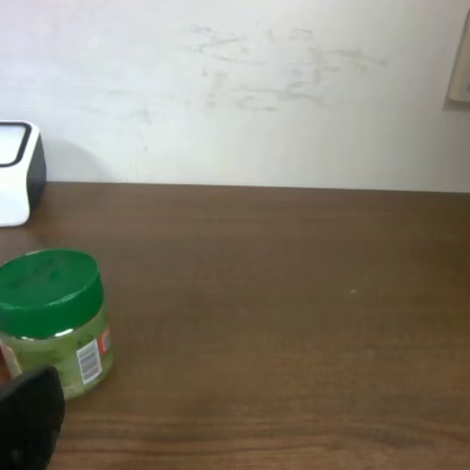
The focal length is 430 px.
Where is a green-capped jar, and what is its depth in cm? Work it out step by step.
Position in the image: (46, 286)
Edge pixels: (35, 253), (67, 397)
Size in pixels = √((67 - 35)² + (397 - 253)²) = 148 px
Physical size ≈ 9.8 cm
Depth = focal length × physical size / size in pixels = 430 × 9.8 / 148 = 28.5 cm
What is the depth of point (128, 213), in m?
0.53
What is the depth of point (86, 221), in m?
0.51
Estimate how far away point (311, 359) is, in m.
0.34
